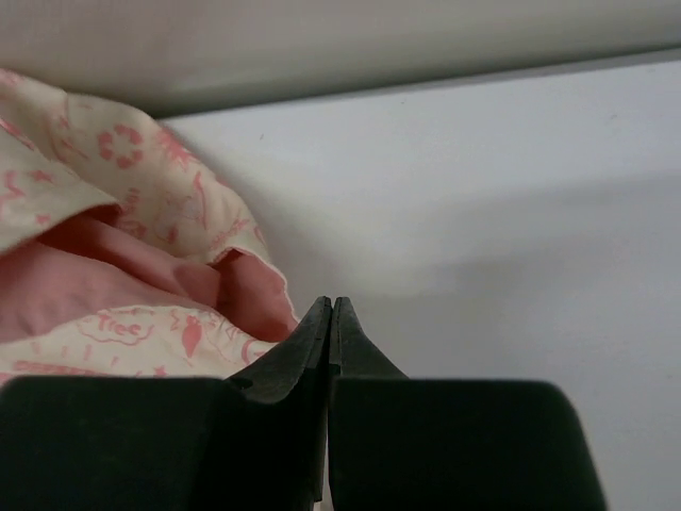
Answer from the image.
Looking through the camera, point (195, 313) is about 0.21 meters away.
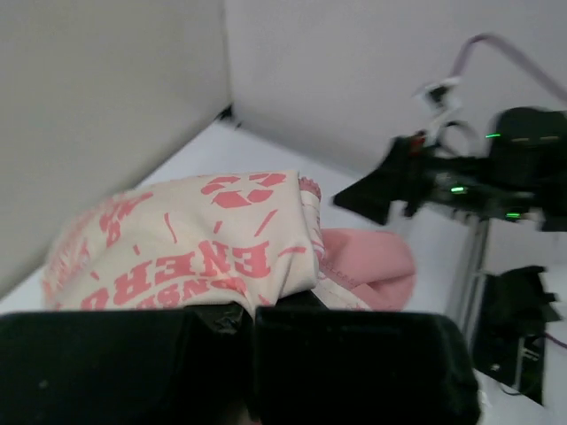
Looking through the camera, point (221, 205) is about 0.12 meters away.
